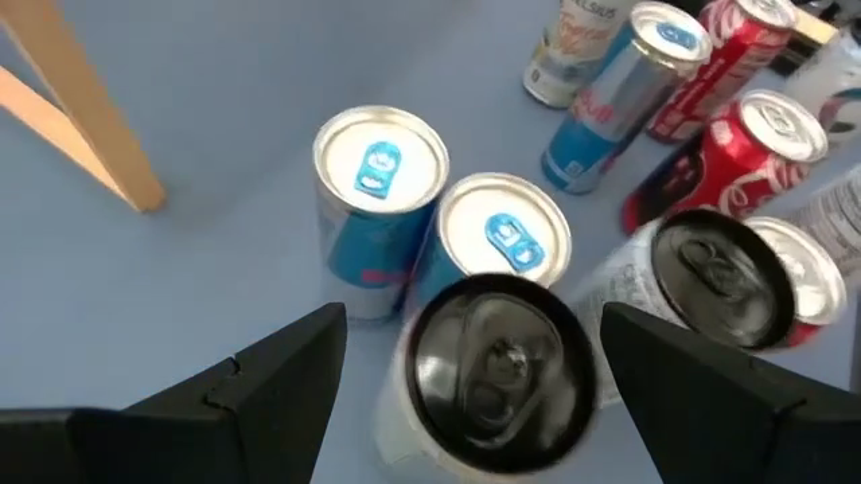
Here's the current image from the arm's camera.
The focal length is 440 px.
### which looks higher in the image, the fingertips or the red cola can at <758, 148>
the red cola can at <758, 148>

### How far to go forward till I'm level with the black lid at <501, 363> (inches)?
0.3

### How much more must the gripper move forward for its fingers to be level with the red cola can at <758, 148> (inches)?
6.4

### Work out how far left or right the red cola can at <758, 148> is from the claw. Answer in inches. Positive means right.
7.1

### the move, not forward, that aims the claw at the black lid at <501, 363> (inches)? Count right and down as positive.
0.3, 0.7

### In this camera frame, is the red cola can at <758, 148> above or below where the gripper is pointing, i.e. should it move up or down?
up

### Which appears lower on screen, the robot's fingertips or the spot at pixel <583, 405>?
the spot at pixel <583, 405>

